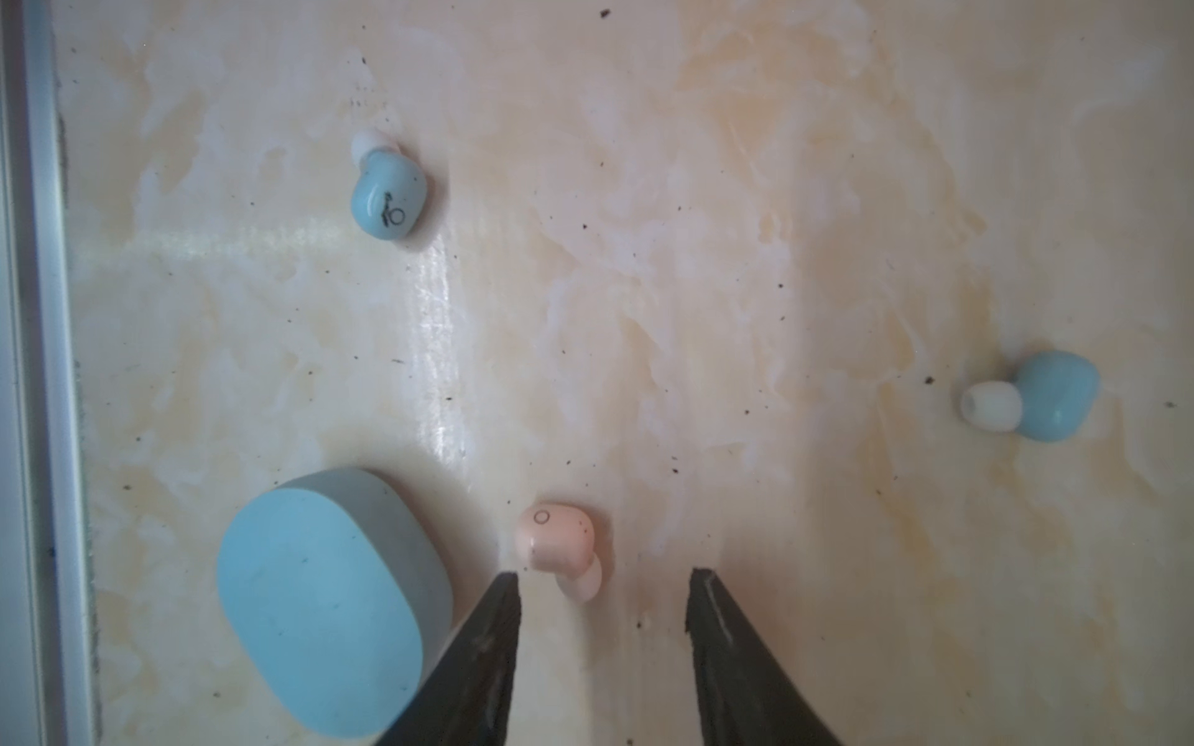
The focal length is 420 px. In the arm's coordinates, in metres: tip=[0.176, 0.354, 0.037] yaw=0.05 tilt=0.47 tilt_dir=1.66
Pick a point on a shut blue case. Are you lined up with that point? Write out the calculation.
Shut blue case: pixel (329, 600)
Spot straight below the gripper: (604, 550)
Gap right in the image ≈ -0.063 m
Gap up in the image ≈ -0.002 m
Image right, in the arm's axes = (cos(yaw), sin(yaw)) = (cos(0.05), sin(0.05)) = (0.999, 0.050)
Image up, in the arm's axes = (-sin(yaw), cos(yaw)) = (-0.050, 0.999)
Move = gap right × image right + gap up × image up = -0.063 × (0.999, 0.050) + (-0.002) × (-0.050, 0.999) = (-0.063, -0.005) m
New position = tip + move = (0.176, 0.354) + (-0.063, -0.005) = (0.113, 0.349) m
Length of the move = √((-0.063)² + (-0.005)²) = 0.063 m
Lined up (within 0.02 m)? 0.063 ≥ 0.02, so no
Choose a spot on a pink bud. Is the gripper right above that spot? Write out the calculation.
Pink bud: pixel (556, 539)
Spot straight below the gripper: (604, 550)
Gap right in the image ≈ -0.013 m
Gap up in the image ≈ 0.006 m
Image right, in the arm's axes = (cos(yaw), sin(yaw)) = (cos(0.05), sin(0.05)) = (0.999, 0.050)
Image up, in the arm's axes = (-sin(yaw), cos(yaw)) = (-0.050, 0.999)
Move = gap right × image right + gap up × image up = -0.013 × (0.999, 0.050) + 0.006 × (-0.050, 0.999) = (-0.013, 0.005) m
New position = tip + move = (0.176, 0.354) + (-0.013, 0.005) = (0.163, 0.359) m
Length of the move = √((-0.013)² + 0.005²) = 0.014 m
Lined up (within 0.02 m)? 0.014 < 0.02, so yes
